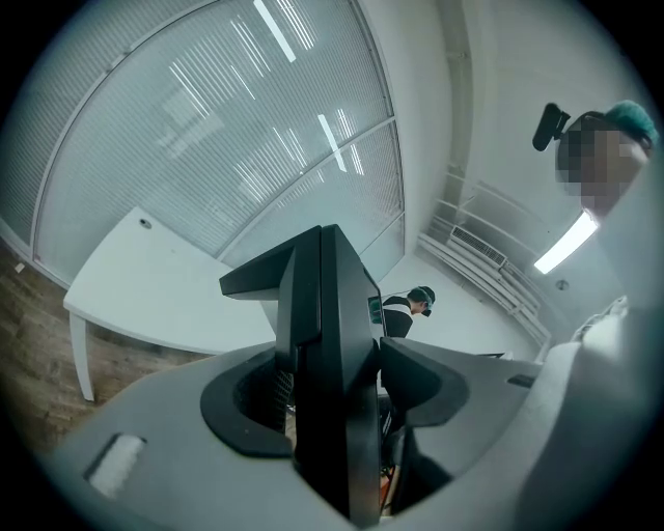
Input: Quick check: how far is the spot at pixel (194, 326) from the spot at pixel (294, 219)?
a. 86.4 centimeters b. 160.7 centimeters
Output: a. 86.4 centimeters
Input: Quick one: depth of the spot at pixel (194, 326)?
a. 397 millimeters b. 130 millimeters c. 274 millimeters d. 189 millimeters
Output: a. 397 millimeters
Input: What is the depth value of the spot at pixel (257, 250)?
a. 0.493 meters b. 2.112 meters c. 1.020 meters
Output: c. 1.020 meters
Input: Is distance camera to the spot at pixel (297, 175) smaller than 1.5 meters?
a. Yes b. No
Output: a. Yes
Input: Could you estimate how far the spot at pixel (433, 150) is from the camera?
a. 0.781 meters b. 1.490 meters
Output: b. 1.490 meters
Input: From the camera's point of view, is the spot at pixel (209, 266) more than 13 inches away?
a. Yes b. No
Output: a. Yes
